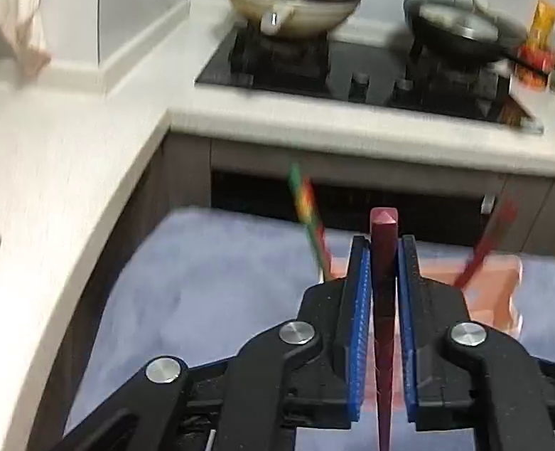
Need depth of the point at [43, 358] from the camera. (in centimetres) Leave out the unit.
37.9

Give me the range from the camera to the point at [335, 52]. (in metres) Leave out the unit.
1.067

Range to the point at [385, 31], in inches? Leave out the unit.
45.5

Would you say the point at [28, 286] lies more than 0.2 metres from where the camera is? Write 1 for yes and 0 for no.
1

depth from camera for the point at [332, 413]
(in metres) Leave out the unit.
0.070

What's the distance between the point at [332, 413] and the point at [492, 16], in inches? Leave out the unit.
45.3

